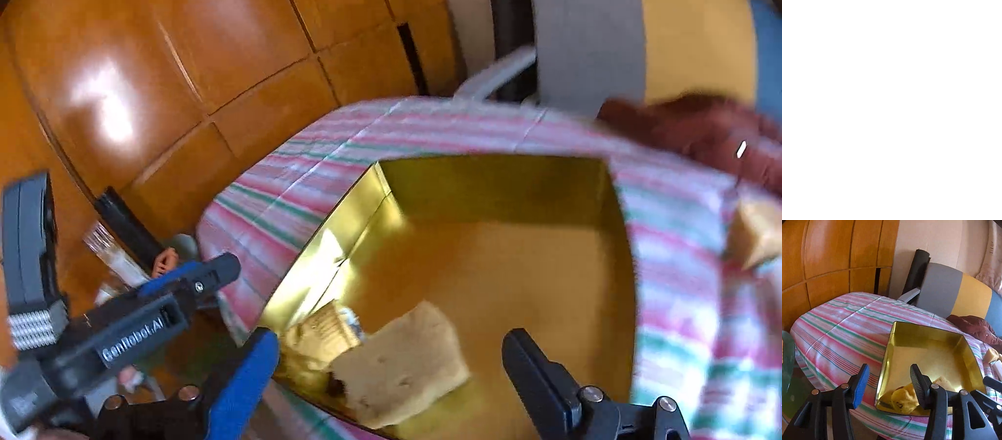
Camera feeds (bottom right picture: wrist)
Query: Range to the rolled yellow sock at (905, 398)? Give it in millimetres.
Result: 143 millimetres.
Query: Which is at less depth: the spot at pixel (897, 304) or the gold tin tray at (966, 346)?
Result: The gold tin tray at (966, 346).
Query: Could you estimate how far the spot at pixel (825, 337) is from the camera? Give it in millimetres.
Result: 299 millimetres.
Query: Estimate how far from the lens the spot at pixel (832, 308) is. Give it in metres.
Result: 0.462 metres.
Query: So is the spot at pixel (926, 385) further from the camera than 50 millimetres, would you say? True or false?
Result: True.
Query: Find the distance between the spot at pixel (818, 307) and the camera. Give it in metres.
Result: 0.461 metres.
